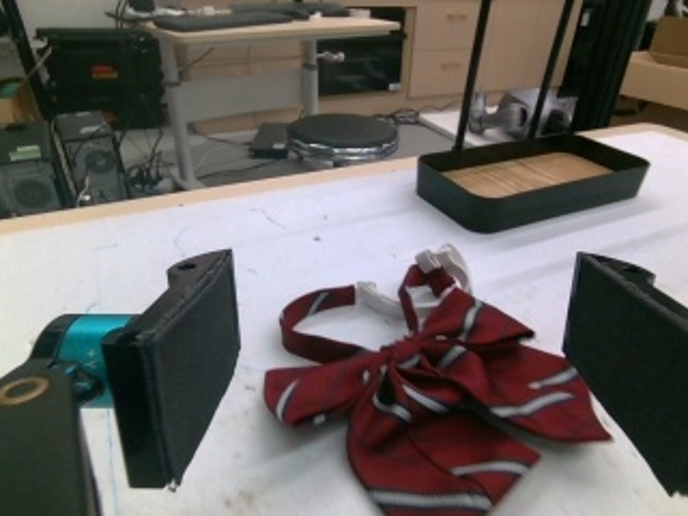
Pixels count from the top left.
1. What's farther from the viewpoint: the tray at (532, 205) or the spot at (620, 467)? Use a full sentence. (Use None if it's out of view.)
From the camera's viewpoint, the farther of the tray at (532, 205) and the spot at (620, 467) is the tray at (532, 205).
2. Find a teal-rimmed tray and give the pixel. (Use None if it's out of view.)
None
